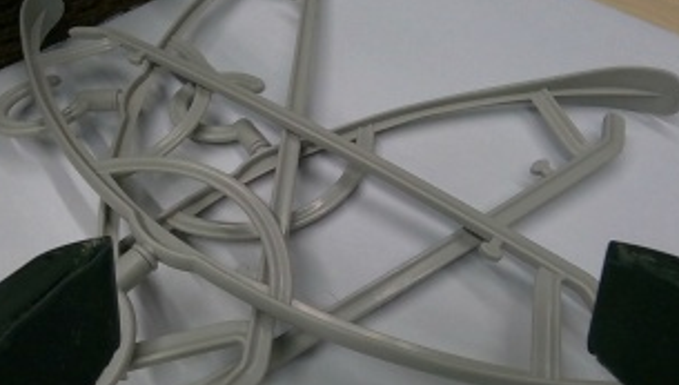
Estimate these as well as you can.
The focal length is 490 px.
how far between the basket at column 1, row 3 and the point at column 499, row 263
(in centimetres) -> Looks like 33.8 cm.
The point at column 499, row 263 or the basket at column 1, row 3, farther from camera? -> I'd go with the basket at column 1, row 3.
At what distance from the camera does the point at column 468, row 230 appear? (in centimetres) -> 23.6 cm, roughly.
From where this photo was taken, how far away is the point at column 330, row 245? (in centimetres) -> The point at column 330, row 245 sits about 23.7 cm away.
From where the camera stands, is the point at column 522, row 107 or the point at column 225, row 201 closer? -> Going with the point at column 225, row 201.
Say the depth of the point at column 559, row 45. (in centimetres) -> About 33.9 cm.
